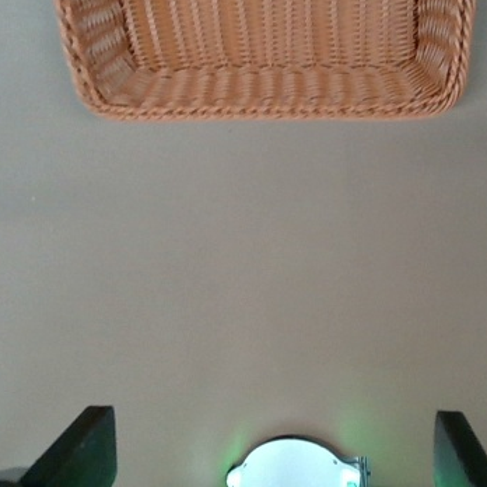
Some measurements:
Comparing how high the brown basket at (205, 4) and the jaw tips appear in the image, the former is higher.
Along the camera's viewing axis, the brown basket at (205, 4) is 49.7 centimetres out.
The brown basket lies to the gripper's left.
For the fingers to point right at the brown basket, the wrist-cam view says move up.
